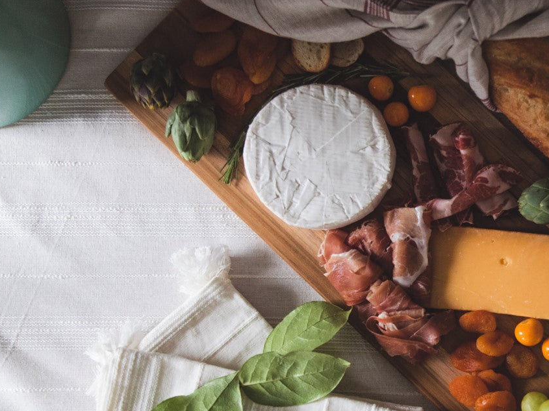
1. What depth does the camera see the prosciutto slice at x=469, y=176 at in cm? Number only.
92.5
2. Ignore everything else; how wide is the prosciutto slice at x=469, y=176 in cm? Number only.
6.3
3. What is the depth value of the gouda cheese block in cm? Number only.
91.8
